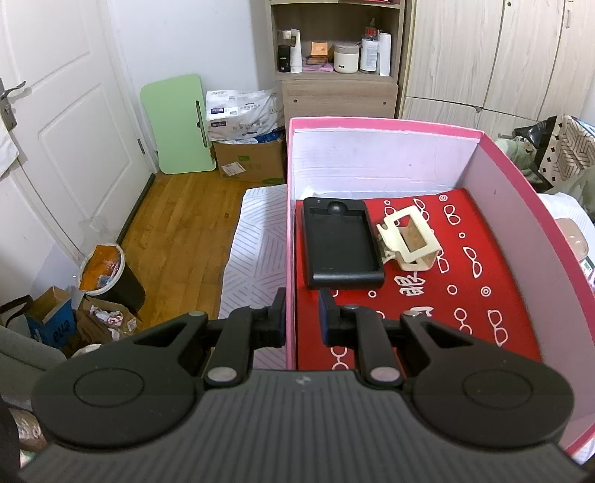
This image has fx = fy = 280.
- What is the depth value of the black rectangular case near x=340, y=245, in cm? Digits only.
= 23.2
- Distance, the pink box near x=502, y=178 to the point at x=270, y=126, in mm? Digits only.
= 1188
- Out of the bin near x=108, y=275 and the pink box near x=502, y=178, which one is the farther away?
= bin
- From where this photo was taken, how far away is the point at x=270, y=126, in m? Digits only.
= 1.263
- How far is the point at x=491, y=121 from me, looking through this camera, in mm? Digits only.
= 965
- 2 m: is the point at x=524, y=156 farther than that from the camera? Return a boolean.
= False
